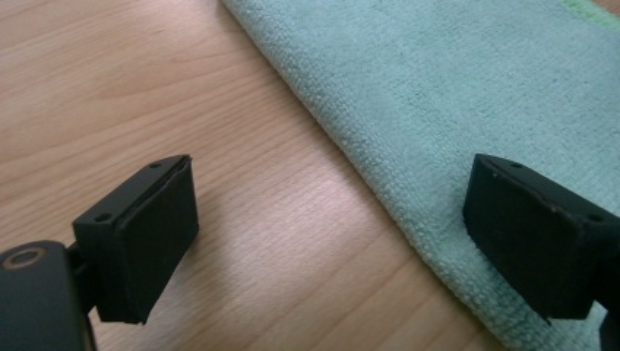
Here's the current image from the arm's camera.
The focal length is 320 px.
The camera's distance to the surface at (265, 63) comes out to 13cm.
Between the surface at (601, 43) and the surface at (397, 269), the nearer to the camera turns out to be the surface at (397, 269).
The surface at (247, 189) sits 11cm from the camera.
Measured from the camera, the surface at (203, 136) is 11cm away.
